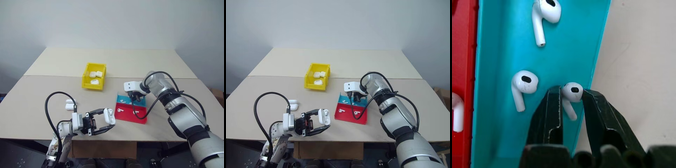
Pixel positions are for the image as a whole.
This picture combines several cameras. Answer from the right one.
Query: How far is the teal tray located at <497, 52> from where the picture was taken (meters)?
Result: 0.082 m.
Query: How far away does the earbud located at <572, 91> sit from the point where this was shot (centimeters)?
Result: 9.4 cm.
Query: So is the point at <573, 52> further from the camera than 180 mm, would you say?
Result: Nope.
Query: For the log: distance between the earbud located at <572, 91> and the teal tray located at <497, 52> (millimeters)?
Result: 53 mm.
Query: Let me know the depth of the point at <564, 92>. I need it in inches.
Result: 3.8 in.
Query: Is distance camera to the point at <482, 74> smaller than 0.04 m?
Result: Nope.
